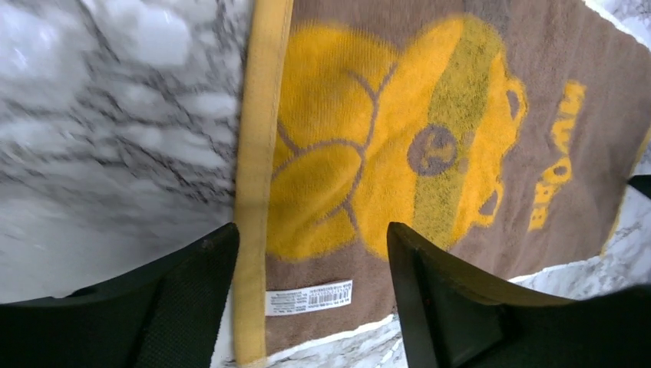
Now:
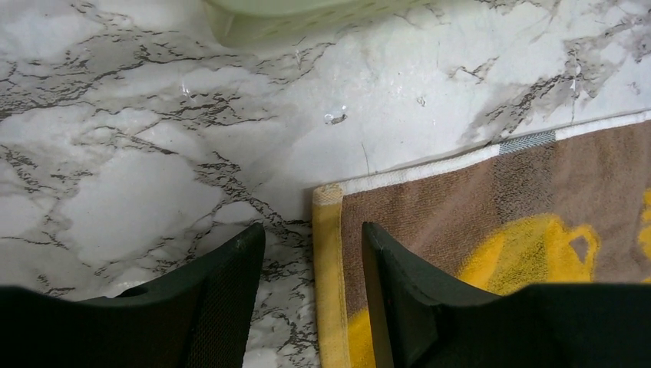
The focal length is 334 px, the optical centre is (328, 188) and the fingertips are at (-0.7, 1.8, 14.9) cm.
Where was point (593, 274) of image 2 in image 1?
[518, 137]
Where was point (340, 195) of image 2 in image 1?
out of view
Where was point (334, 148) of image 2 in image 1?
out of view
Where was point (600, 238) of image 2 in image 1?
[529, 105]
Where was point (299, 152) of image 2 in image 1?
out of view
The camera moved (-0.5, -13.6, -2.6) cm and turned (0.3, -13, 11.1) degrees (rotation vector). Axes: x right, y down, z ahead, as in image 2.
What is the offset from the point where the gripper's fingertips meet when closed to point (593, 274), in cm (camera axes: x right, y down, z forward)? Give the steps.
In image 1: (518, 137)
Lens distortion: small
With the camera's turn undone = (518, 137) rotated by (-0.3, 13, -11.1) degrees = (618, 80)
Shift in y = 80 − 274 = -194 px
Pixels from centre = 80 − 188 = -108 px
Depth = (focal length × move down − pixels from centre × move ahead) / shift = (334 × (-13.6) − (-108) × (-2.6)) / (-194) = (-4542.4 − 280.8) / (-194) = -4823.2 / (-194) = 24.9 cm
Right of the camera ≈ 20.1 cm
Down from the camera ≈ 6.5 cm
Offset = (right, down, depth) − fingertips = (20.1, 6.5, 24.9) − (-0.7, 1.8, 14.9) = (20.8, 4.7, 10.0) cm
Would the fingertips close on that exact spot? no
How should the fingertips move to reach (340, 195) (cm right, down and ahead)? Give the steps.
In image 1: out of view, so can't triangulate
Estimated depth ≈ 16.3 cm
Right of the camera = (x − centre x) × depth / focal length = (340 − 328) × 16.3 / 334 = 0.6 cm
Down from the camera = (y − centre y) × depth / focal length = (195 − 188) × 16.3 / 334 = 0.3 cm
Offset = (right, down, depth) − fingertips = (0.6, 0.3, 16.3) − (-0.7, 1.8, 14.9) = (1.3, -1.5, 1.4) cm
Would the fingertips close on that exact spot? no
